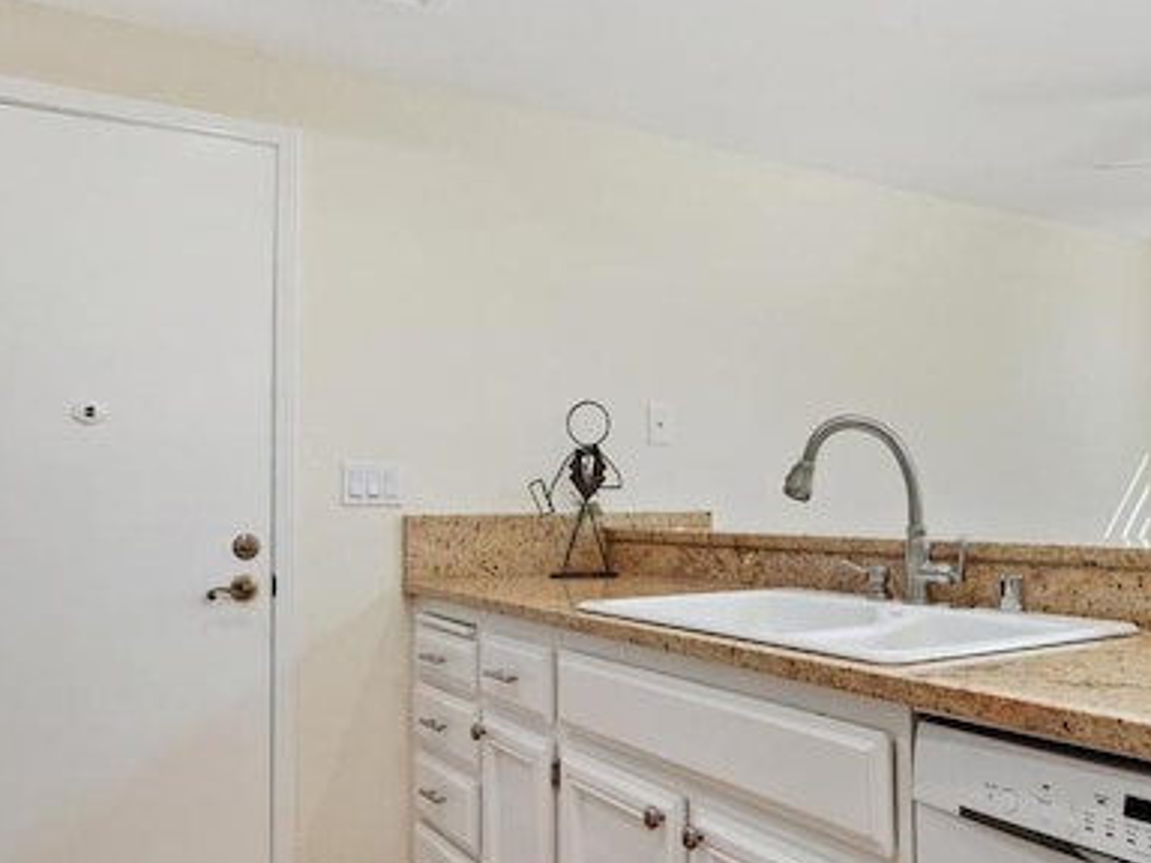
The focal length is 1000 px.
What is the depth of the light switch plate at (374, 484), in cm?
247.7
